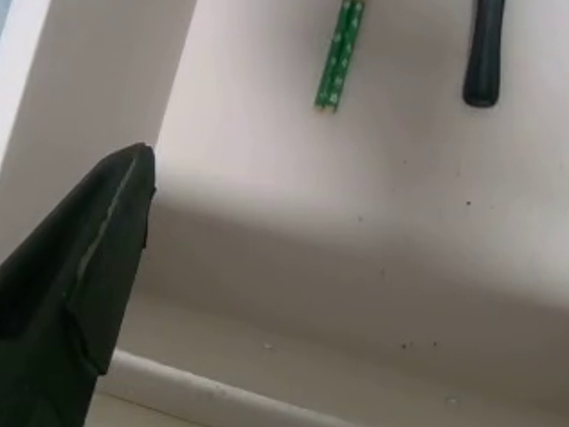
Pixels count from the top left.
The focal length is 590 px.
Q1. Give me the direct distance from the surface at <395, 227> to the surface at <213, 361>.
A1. Around 0.148 m, point to point.

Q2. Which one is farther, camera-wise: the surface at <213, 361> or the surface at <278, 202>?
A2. The surface at <278, 202> is further.

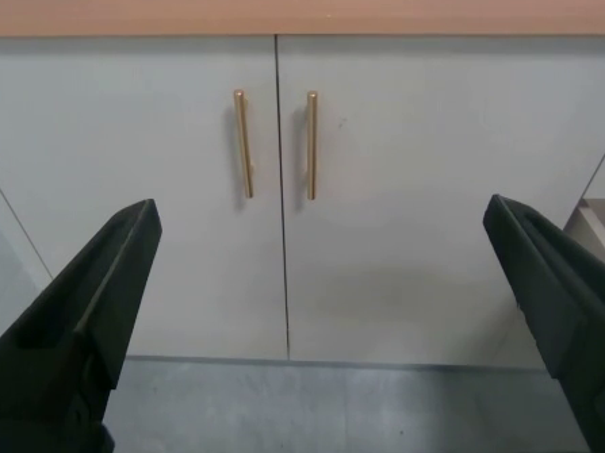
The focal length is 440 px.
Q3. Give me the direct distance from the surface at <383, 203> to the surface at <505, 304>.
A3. Around 0.344 m, point to point.

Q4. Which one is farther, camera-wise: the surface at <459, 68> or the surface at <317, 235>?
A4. The surface at <317, 235> is further.

